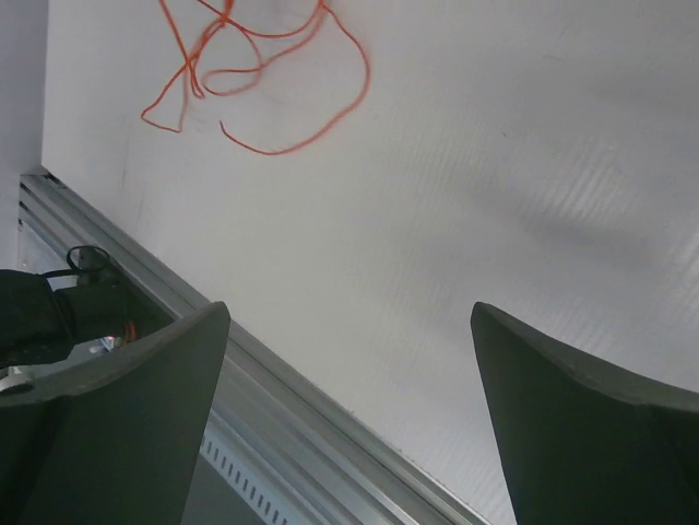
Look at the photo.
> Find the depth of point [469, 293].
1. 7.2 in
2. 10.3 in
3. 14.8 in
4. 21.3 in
2.
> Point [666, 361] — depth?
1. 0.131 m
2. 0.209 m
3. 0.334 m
2.
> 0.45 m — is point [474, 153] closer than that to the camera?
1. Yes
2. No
1.
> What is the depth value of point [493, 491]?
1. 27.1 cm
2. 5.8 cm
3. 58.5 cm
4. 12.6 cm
1.
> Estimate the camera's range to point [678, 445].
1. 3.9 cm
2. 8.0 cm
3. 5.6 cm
3.
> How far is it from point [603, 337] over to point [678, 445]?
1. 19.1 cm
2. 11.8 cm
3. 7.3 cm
1.
